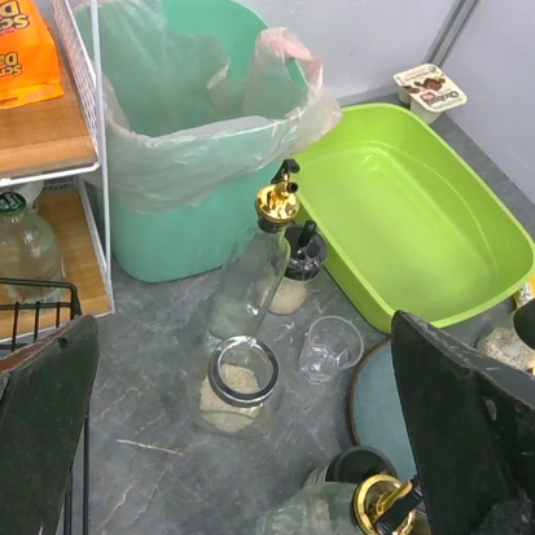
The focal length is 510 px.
Operator: What would the camera-frame (x right, y down, z forward) coordinates of the gold pourer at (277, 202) be, in inches, if you shifted the origin to the gripper's fingertips?
Robot: (0.9, -2.5, 9.5)
